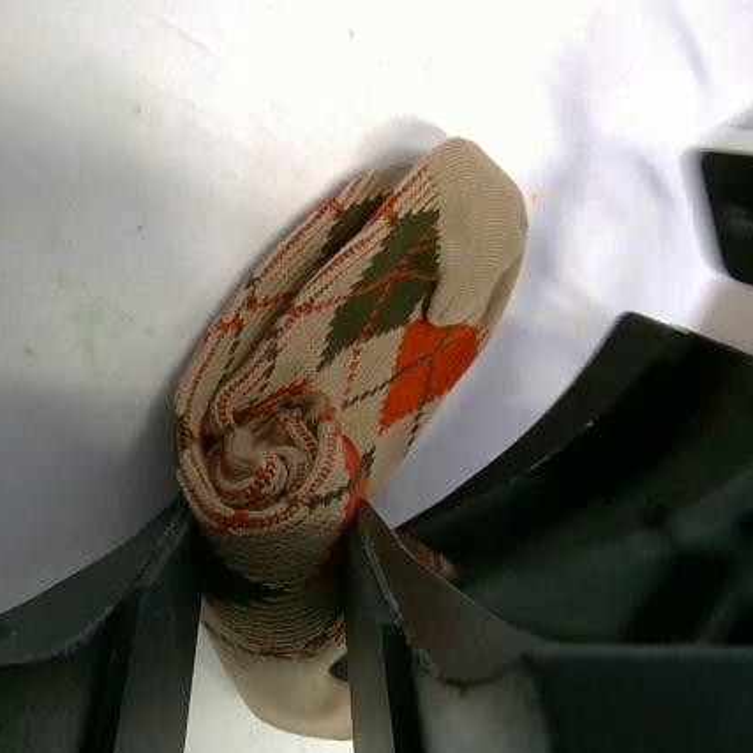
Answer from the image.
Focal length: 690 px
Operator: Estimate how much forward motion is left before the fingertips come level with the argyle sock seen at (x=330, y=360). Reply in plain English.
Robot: 0.036 m.
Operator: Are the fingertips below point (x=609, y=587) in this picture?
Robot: No.
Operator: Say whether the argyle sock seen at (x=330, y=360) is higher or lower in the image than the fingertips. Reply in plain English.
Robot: In the image, the argyle sock seen at (x=330, y=360) appears higher than the fingertips.
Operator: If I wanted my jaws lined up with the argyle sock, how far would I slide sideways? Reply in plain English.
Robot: It comes to 0.012 m right.
